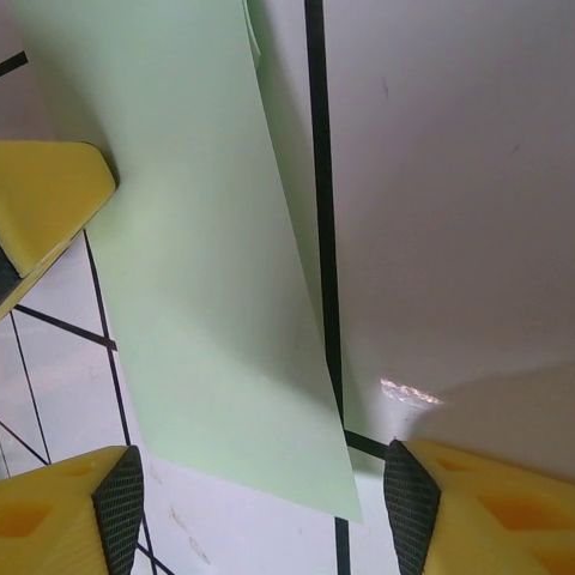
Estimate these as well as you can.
Query: Given the wrist camera frame, should the end effector be moved up or down to point directly at the pale mint-green paper sheet at <146, 78>?
Result: up
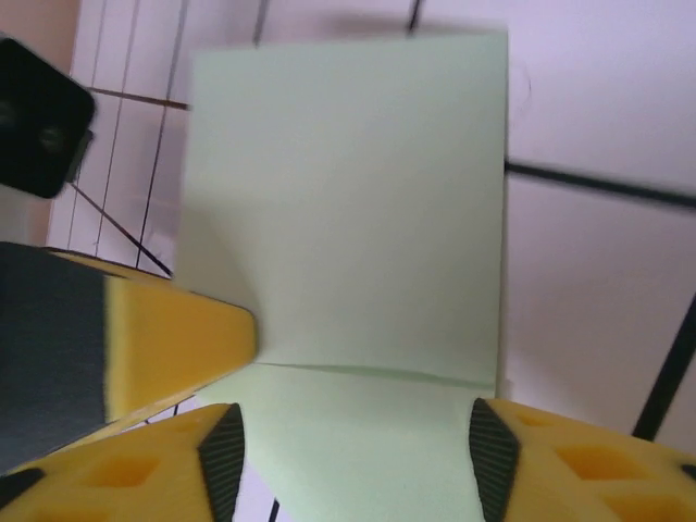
Query: Given the wrist camera frame, should the end effector be moved up or down to point directly at the paper at <344, 179>?
Result: up
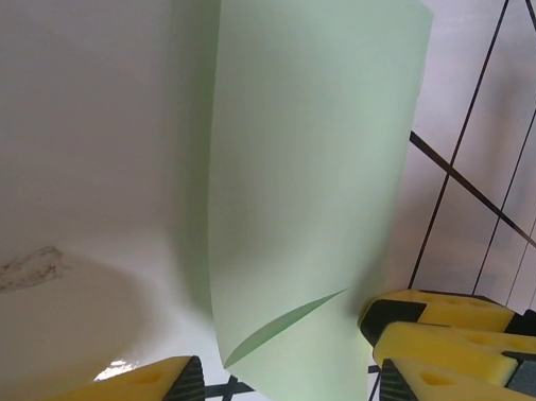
Query: Given the wrist camera frame, should the end effector be moved up or down to point directly at the thin pale mint-green paper sheet at <322, 51>?
Result: up
